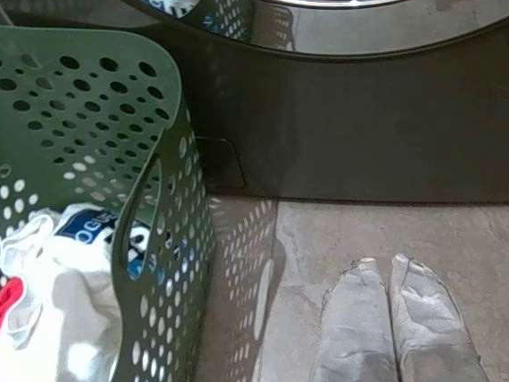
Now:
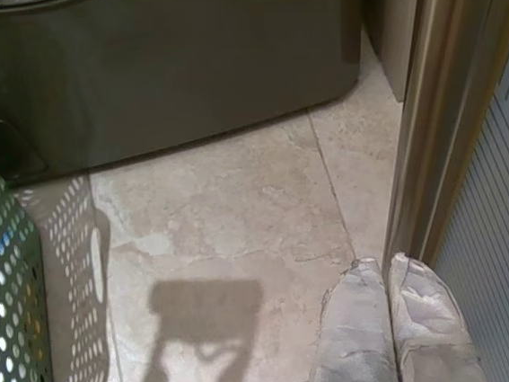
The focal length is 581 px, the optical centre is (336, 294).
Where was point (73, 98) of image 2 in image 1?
[302, 139]
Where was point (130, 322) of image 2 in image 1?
[278, 370]
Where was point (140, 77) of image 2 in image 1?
[375, 138]
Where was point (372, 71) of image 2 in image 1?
out of view
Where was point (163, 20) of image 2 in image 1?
[428, 97]
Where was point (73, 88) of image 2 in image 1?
[307, 131]
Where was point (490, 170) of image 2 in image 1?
out of view
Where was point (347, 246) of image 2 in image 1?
out of view
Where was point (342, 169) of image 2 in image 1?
out of view
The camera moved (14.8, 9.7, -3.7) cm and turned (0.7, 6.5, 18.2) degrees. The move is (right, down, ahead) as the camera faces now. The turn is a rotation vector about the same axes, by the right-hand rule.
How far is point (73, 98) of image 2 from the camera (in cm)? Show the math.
Same point in image 1: (302, 139)
Lens distortion: small
With the camera's turn undone = (302, 139) rotated by (-0.7, -6.5, -18.2) degrees = (190, 173)
Parallax in x = 190 − 73 = 117 px
Pixels from centre = 190 − 336 = -146 px
Depth = (focal length × move right − pixels from centre × move ahead) ÷ parallax = (581 × 14.8 − (-146) × (-3.7)) ÷ 117 = (8598.8 − 540.2) ÷ 117 = 8058.6 ÷ 117 = 68.9 cm
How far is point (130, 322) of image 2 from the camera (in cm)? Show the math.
Same point in image 1: (278, 370)
Lens distortion: small
With the camera's turn undone = (278, 370) rotated by (-0.7, -6.5, -18.2) degrees = (240, 403)
Parallax in x = 240 − 130 = 110 px
Pixels from centre = 240 − 336 = -96 px
Depth = (focal length × move right − pixels from centre × move ahead) ÷ parallax = (581 × 14.8 − (-96) × (-3.7)) ÷ 110 = (8598.8 − 355.2) ÷ 110 = 8243.6 ÷ 110 = 74.9 cm
